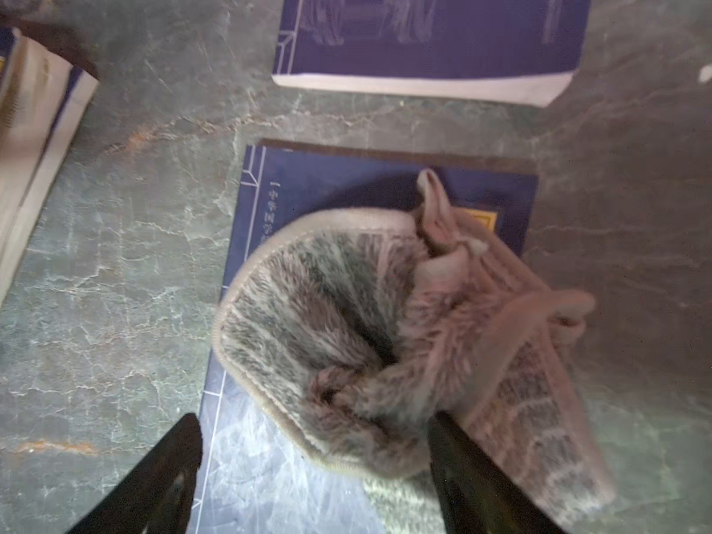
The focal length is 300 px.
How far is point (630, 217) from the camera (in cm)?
12.9
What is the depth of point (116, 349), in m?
0.17
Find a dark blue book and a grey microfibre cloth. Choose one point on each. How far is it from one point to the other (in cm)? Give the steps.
Dark blue book: pixel (501, 50), depth ~ 12.3 cm
Grey microfibre cloth: pixel (385, 317), depth ~ 11.9 cm
Gap across the image ~ 11.3 cm
Depth gap = 12.3 - 11.9 = 0.4 cm
Total distance = sqrt(gap across the image**2 + depth gap**2) = sqrt(11.3**2 + 0.4**2) = 11.3 cm
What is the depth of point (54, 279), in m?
0.19
